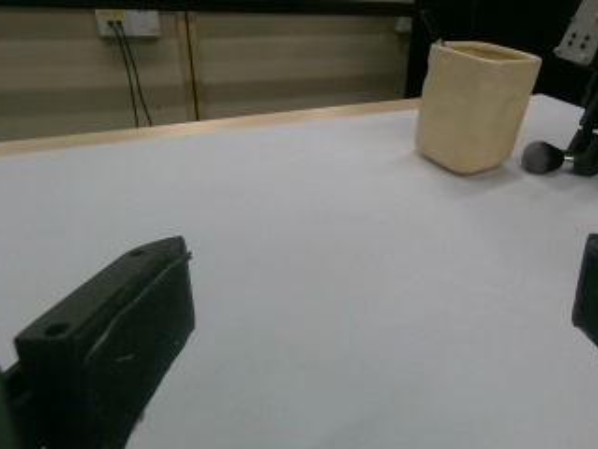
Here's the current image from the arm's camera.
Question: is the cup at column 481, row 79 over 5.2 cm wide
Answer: Yep.

